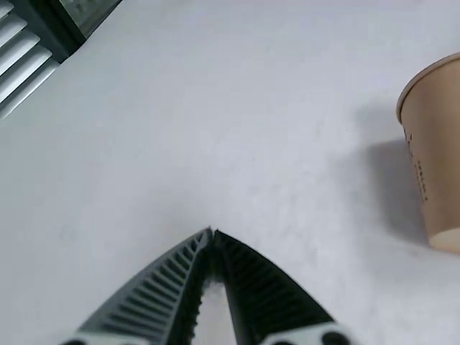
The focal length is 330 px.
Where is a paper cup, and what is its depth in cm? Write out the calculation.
Pixel: (428, 102)
Endpoints: (428, 66), (428, 239)
Size in the image = 239 - 66 = 173 px
True size ≈ 8.2 cm
Distance = focal length · true size / size in the image = 330 · 8.2 / 173 = 15.6 cm
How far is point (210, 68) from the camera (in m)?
0.275
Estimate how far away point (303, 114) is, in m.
0.226
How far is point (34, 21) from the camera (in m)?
0.314
